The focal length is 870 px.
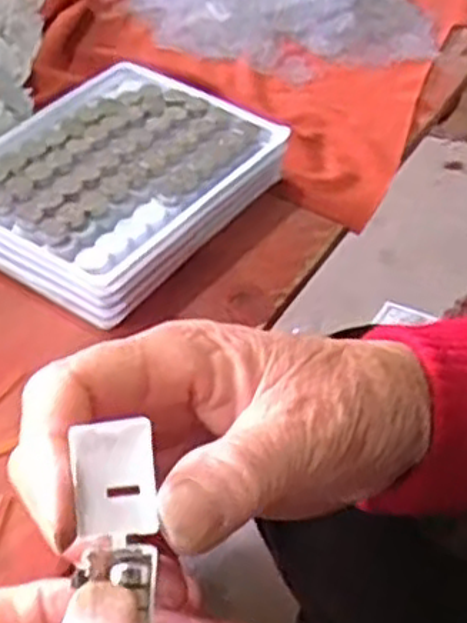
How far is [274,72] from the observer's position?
1.614 feet

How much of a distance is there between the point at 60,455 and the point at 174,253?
6.37 inches

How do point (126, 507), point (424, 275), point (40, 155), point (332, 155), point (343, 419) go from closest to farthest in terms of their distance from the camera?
point (126, 507), point (343, 419), point (40, 155), point (332, 155), point (424, 275)

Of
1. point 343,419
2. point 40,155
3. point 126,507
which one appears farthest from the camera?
point 40,155

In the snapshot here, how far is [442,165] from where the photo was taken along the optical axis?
1348 millimetres

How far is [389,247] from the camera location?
1216 millimetres

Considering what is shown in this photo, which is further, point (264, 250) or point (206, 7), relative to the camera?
point (206, 7)

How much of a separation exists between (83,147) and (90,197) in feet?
0.113

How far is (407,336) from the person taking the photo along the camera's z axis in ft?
0.918

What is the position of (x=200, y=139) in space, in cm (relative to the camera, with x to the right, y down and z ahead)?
(-1.5, -7.3, 38.5)

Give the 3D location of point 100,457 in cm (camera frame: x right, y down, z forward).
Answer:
(-3.1, 3.4, 20.1)

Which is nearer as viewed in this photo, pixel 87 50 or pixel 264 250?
pixel 264 250

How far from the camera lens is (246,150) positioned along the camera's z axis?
1.263 feet

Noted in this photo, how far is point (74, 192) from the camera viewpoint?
34.8cm

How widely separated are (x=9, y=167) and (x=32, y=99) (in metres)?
0.077

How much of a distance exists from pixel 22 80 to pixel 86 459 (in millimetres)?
283

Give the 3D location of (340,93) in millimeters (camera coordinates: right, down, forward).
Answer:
(55, -113, 478)

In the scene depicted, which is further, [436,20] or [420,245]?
[420,245]

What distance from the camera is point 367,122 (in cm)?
46.2

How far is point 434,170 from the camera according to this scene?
1345 millimetres

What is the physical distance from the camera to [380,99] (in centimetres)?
47.9

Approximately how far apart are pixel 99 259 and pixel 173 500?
15.3 cm

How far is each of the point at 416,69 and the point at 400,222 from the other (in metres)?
0.796
